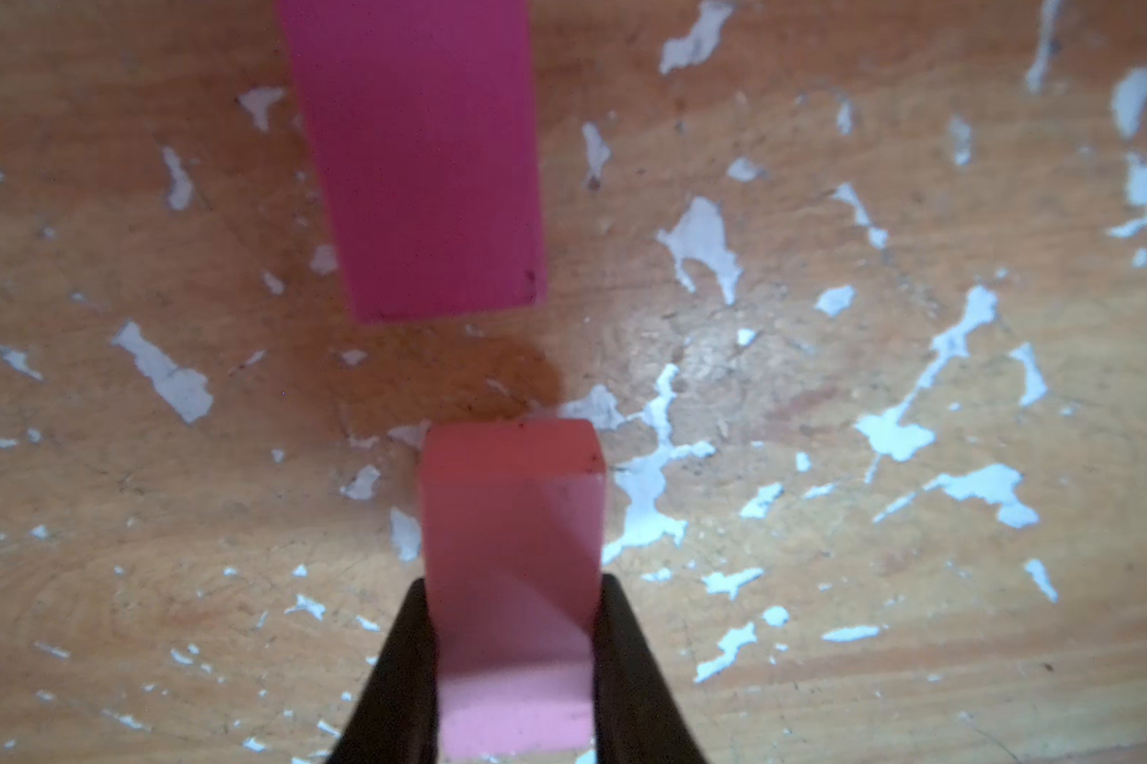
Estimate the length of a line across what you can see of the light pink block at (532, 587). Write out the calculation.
Actual size ≈ 2.8 cm
Edges: (427, 593), (600, 584)
Size in the image = √((600 − 427)² + (593 − 584)²) = 173 px
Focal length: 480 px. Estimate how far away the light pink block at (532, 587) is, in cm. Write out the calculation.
Depth = focal length × actual size ÷ size in the image = 480 × 2.8 ÷ 173 = 7.8 cm
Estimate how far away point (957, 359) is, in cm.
9.3
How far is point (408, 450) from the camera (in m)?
0.094
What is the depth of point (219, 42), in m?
0.067
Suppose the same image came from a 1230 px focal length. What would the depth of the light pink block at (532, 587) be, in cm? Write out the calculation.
Depth = focal length × actual size ÷ size in the image = 1230 × 2.8 ÷ 173 = 19.9 cm
